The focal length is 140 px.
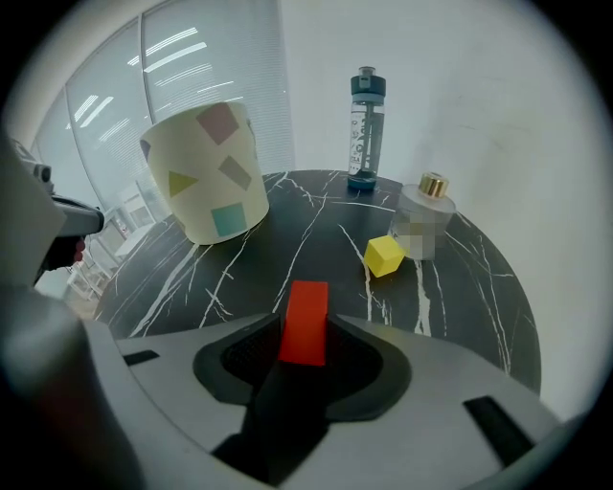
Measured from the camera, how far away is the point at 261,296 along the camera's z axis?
0.469 feet

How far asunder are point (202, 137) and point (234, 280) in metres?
0.173

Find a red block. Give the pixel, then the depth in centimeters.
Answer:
(305,322), 10.0 centimeters

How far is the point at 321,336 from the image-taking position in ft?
0.308

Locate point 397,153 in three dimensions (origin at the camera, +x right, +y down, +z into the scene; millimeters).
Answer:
(345, -337, 441)

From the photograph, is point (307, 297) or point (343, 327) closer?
point (343, 327)

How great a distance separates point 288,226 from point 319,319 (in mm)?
158

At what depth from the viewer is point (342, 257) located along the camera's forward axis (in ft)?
0.570

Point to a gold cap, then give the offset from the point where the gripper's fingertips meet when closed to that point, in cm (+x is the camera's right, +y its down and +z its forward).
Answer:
(433, 186), offset (14.2, -11.3, 1.1)

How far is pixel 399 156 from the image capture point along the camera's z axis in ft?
1.425

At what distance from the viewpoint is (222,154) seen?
0.490ft

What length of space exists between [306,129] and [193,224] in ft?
3.839

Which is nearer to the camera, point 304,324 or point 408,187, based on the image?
point 304,324

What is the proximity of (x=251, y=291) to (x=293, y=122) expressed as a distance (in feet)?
4.083

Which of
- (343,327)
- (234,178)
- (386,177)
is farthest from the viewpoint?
(386,177)

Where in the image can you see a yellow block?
(385,256)

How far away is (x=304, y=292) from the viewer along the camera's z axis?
0.113m

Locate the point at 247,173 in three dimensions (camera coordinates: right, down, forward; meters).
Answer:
(-0.085, -0.102, 0.192)

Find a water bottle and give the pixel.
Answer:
(364, 129)

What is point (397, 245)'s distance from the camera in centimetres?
13.9

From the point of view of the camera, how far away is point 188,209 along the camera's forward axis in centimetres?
16.5
